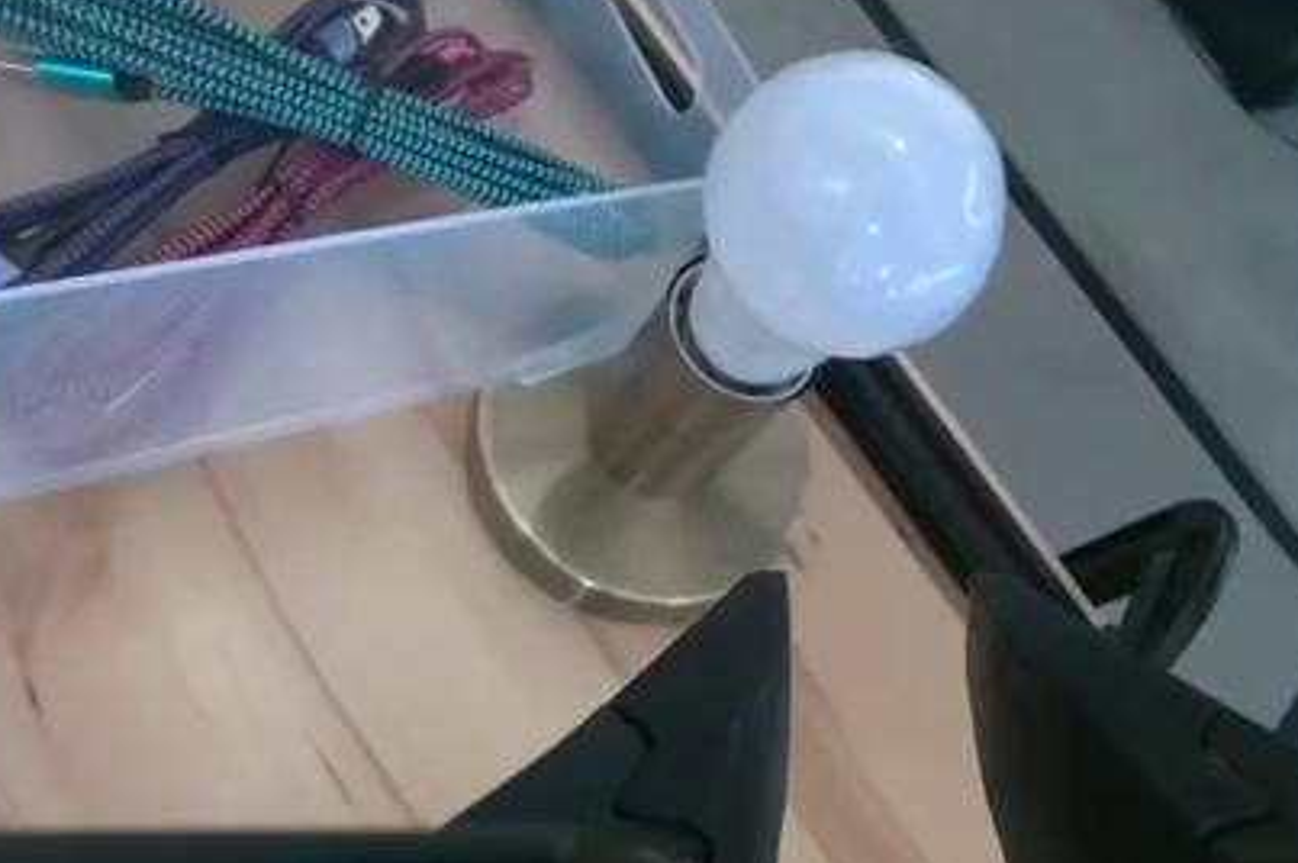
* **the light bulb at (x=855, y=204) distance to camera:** 18.8 centimeters.
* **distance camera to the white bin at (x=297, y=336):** 21.1 centimeters.
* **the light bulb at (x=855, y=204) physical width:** 5.6 centimeters.
